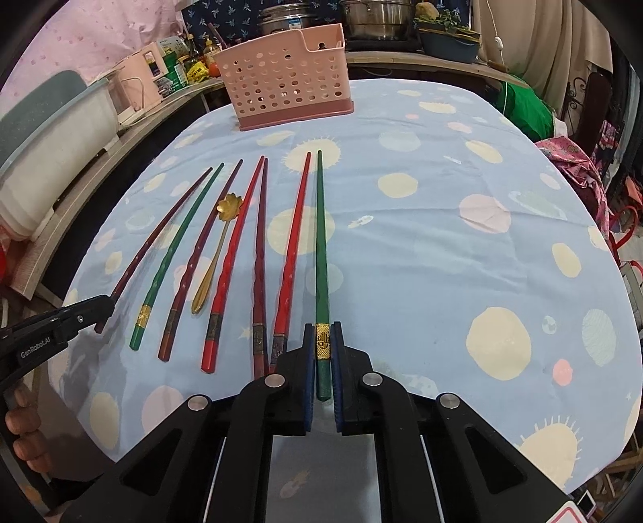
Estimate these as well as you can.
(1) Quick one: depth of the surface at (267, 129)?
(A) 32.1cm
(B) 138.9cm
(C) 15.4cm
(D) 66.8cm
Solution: A
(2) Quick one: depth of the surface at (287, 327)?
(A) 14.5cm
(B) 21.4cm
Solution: A
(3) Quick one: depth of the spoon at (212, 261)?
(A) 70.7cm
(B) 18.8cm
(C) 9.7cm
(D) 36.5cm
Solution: B
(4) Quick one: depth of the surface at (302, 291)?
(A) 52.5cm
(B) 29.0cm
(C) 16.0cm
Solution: C
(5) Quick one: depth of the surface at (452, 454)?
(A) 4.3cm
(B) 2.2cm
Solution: A
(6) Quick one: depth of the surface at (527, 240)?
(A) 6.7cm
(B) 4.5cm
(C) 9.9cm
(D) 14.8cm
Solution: D
